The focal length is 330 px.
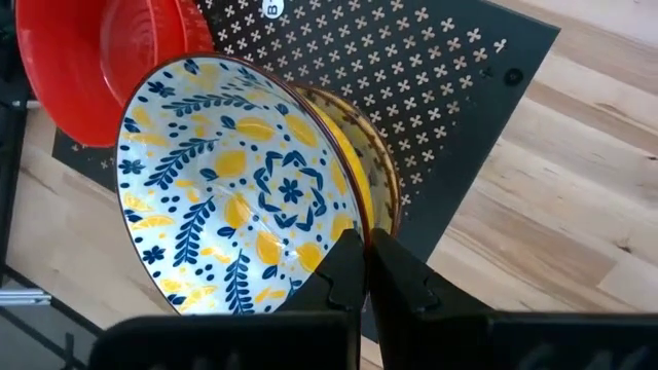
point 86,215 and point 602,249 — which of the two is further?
point 86,215

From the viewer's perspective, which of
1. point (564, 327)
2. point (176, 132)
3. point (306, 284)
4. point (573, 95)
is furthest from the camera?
point (573, 95)

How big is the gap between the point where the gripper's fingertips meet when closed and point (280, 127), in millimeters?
66

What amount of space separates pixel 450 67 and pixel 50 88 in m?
0.261

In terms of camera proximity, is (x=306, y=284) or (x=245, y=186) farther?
(x=245, y=186)

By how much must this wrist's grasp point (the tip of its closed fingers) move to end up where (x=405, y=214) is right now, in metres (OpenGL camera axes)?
(0.035, 0.001, -0.108)

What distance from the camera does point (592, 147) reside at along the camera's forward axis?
1.019 ft

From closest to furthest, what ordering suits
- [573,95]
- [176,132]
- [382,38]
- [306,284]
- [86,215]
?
1. [306,284]
2. [176,132]
3. [382,38]
4. [573,95]
5. [86,215]

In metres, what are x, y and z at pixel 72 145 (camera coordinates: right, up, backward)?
(-0.226, 0.036, -0.282)

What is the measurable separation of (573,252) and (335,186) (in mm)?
313

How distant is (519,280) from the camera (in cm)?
35.4

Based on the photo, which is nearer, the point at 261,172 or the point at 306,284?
the point at 306,284

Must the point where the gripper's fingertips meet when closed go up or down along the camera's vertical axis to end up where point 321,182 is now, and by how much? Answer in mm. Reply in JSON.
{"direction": "up", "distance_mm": 21}

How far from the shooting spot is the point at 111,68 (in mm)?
244

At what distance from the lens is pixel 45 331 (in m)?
1.970

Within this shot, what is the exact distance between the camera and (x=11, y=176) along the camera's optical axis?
0.524 meters

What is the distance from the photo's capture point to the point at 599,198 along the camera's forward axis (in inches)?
12.49

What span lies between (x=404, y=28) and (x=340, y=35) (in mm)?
39

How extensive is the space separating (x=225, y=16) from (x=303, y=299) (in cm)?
22.3

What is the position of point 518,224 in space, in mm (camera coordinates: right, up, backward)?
(189, -39, -342)

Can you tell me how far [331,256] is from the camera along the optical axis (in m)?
0.083

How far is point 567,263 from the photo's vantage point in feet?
1.107

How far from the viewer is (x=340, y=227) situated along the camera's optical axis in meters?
0.145

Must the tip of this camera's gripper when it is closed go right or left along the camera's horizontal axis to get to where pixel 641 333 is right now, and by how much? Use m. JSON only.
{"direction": "right", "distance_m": 0.022}

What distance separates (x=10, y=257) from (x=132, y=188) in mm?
653

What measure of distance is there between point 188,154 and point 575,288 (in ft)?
1.263

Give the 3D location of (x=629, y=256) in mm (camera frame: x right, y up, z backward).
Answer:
(286, -68, -321)
